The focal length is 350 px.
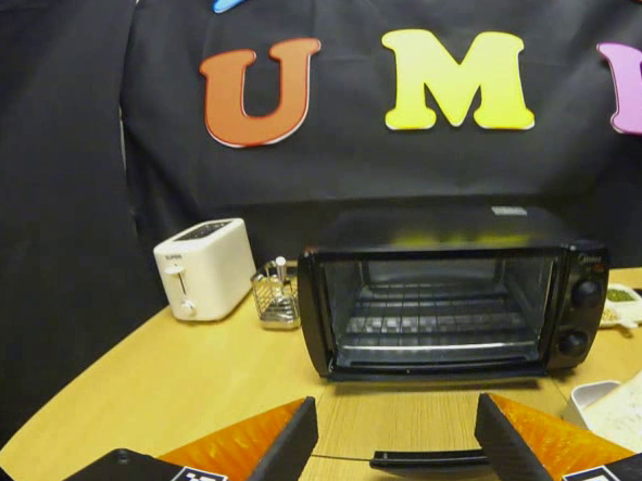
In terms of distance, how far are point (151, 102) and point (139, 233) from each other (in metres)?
0.37

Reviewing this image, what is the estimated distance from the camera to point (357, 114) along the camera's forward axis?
0.67 meters

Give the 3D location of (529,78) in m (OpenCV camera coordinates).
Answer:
(0.418, -0.409, 0.568)

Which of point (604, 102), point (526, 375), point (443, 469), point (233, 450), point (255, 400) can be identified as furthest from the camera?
point (604, 102)

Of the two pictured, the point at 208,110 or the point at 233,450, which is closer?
the point at 233,450

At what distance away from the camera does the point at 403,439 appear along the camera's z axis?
27.5 centimetres

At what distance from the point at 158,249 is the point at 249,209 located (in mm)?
269

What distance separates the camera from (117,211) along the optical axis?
763 mm

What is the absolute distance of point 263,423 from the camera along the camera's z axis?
0.11 metres

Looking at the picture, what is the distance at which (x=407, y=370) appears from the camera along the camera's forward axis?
0.34 meters

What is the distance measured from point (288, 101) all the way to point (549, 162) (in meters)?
0.57

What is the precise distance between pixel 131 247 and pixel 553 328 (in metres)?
0.90

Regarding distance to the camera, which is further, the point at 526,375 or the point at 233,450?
the point at 526,375

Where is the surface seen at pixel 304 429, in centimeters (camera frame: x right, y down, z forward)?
(-1.1, 8.5, 12.1)

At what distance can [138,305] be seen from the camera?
0.82 meters

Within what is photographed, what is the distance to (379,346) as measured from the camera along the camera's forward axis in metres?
0.38

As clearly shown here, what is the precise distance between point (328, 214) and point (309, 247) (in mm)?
372

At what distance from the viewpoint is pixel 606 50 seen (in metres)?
0.47

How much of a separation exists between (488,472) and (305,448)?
0.673 ft

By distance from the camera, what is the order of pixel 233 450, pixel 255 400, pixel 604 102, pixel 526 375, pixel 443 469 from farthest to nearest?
pixel 604 102
pixel 255 400
pixel 526 375
pixel 443 469
pixel 233 450

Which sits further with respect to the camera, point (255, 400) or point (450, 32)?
point (450, 32)

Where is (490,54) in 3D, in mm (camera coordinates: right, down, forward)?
(332, -464, 578)

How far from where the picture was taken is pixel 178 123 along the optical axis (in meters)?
0.75
